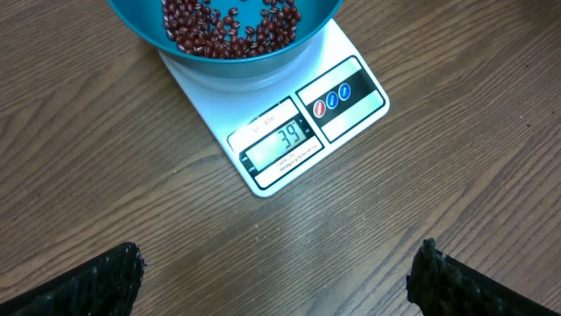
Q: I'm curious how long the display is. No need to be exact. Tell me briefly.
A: Looks like 5 centimetres.
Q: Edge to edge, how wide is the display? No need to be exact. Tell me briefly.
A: Just about 2 centimetres.
